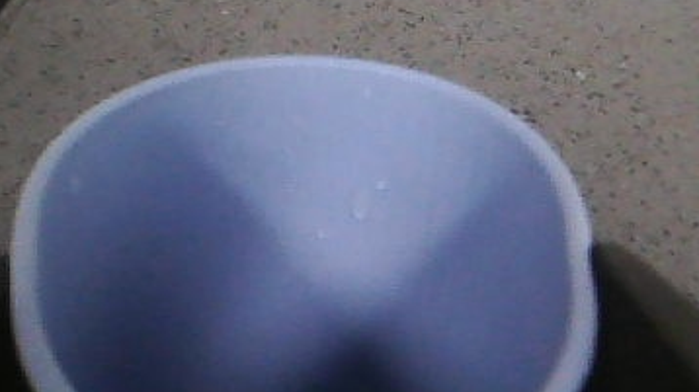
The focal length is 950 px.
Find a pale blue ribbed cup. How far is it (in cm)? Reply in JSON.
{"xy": [303, 277], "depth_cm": 15.9}
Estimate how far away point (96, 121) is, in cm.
13.2
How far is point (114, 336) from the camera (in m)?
0.14
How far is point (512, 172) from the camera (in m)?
0.14
